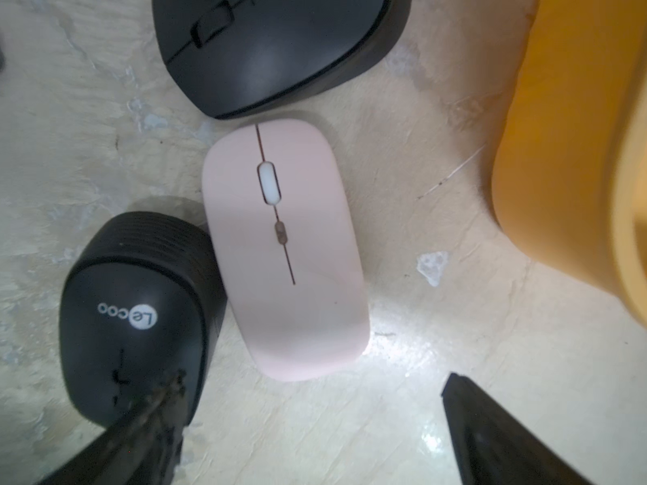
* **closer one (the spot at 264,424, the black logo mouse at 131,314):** The black logo mouse at 131,314
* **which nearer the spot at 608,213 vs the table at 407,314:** The spot at 608,213
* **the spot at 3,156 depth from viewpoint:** 4.3 inches
